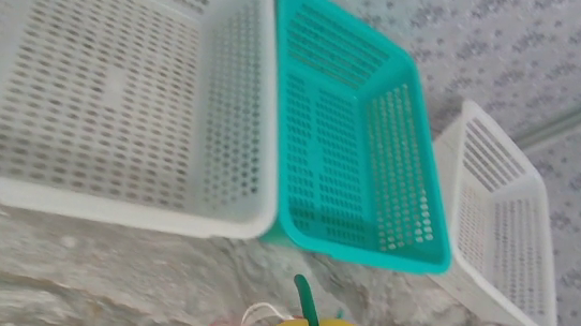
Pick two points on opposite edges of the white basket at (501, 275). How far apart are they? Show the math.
True size ≈ 35.4 cm
Edge pixels: (494, 120), (494, 321)
Size in pixels = 321 - 120 = 201 px
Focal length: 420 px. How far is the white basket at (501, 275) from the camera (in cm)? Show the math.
Depth = focal length · true size / size in pixels = 420 · 35.4 / 201 = 74.0 cm
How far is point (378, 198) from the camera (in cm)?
61.3
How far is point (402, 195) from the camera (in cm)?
58.8
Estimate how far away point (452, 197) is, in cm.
58.6
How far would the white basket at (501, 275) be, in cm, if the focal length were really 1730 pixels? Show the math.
Depth = focal length · true size / size in pixels = 1730 · 35.4 / 201 = 304.7 cm
